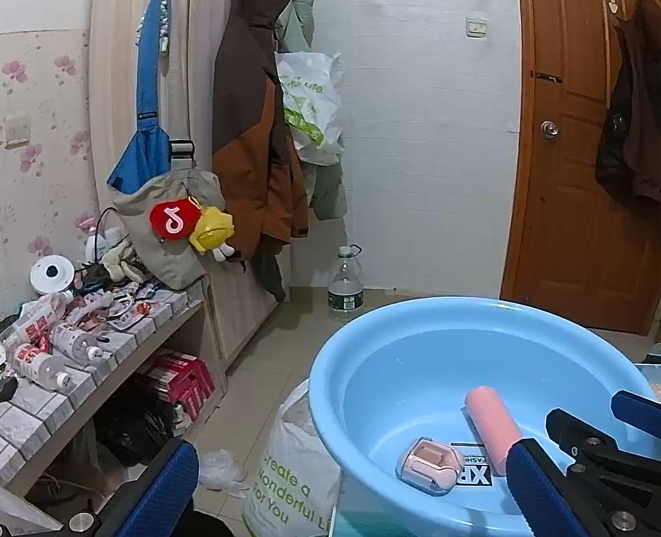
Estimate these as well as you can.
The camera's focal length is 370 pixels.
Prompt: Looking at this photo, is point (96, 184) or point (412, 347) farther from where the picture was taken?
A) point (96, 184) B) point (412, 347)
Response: A) point (96, 184)

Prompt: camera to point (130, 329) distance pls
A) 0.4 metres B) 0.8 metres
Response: B) 0.8 metres

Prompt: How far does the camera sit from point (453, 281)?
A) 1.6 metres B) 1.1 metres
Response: A) 1.6 metres

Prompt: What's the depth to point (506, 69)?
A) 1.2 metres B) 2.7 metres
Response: A) 1.2 metres

